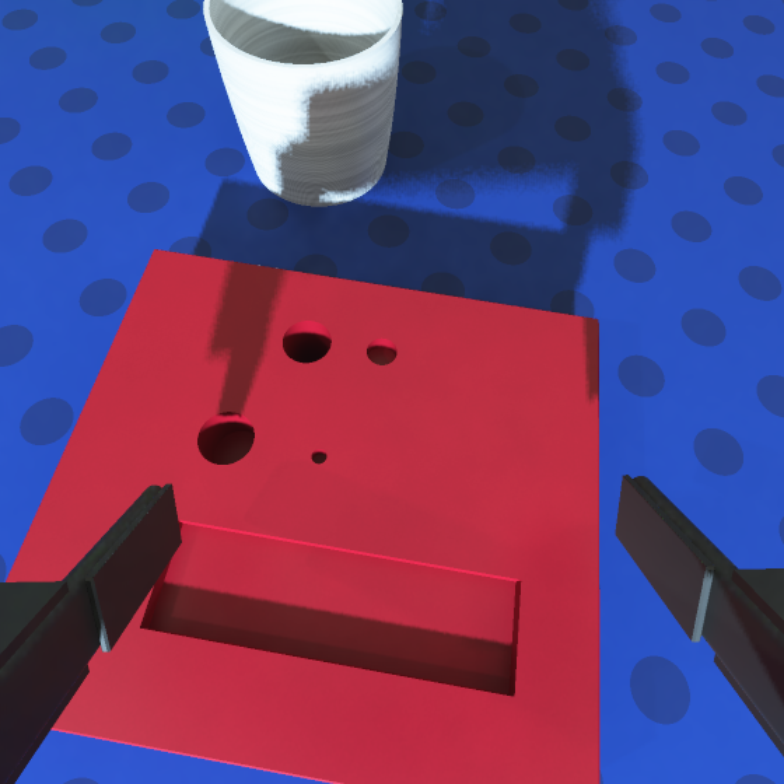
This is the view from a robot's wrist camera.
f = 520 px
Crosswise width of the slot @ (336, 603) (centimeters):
3
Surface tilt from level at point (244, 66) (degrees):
90
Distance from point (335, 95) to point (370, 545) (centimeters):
15
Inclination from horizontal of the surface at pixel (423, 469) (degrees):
0
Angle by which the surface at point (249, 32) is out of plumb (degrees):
3
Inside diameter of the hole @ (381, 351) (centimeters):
1
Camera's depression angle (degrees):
66
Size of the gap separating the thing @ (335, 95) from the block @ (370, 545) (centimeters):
6
